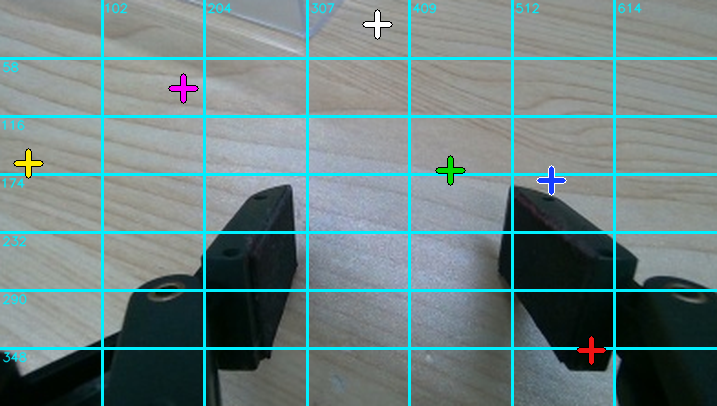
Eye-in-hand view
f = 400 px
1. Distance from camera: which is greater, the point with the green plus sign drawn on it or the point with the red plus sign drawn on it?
The point with the green plus sign drawn on it
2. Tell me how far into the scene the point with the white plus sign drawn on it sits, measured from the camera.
0.155 m
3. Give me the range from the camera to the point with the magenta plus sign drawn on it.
0.138 m
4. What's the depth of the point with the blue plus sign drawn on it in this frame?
0.119 m
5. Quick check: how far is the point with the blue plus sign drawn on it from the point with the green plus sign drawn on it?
0.031 m
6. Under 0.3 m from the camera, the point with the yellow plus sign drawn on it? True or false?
True
